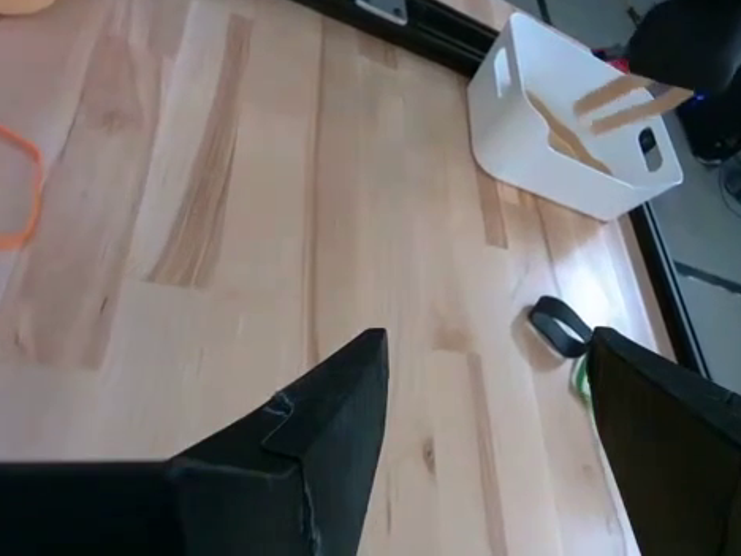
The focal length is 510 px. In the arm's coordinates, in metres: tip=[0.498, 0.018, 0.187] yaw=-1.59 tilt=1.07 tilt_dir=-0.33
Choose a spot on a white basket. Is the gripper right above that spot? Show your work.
White basket: pixel (539, 62)
Where the gripper would land: (271, 512)
Error right in the picture ≈ 0.151 m
Error up in the picture ≈ 0.396 m
Picture right, in the arm's axes = (cos(yaw), sin(yaw)) = (cos(-1.59), sin(-1.59)) = (-0.019, -1.000)
Picture up, in the arm's axes = (-sin(yaw), cos(yaw)) = (1.000, -0.019)
Move = error right * picture right + error up * picture up = 0.151 * (-0.019, -1.000) + 0.396 * (1.000, -0.019) = (0.393, -0.159) m
Goal = tip + move = (0.498, 0.018) + (0.393, -0.159) = (0.891, -0.141) m
Length of the move = sqrt(0.393^2 + (-0.159)^2) = 0.424 m
Lined up (within 0.02 m)? 0.424 >= 0.02, so no
